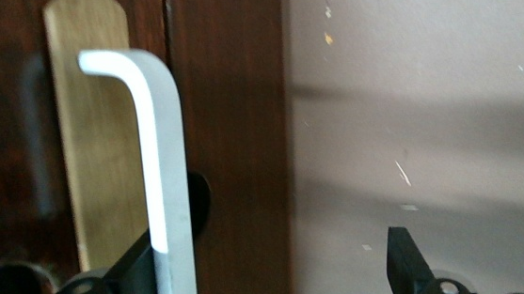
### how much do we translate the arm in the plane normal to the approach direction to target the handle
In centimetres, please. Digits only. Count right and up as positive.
(-4.1, +7.5)

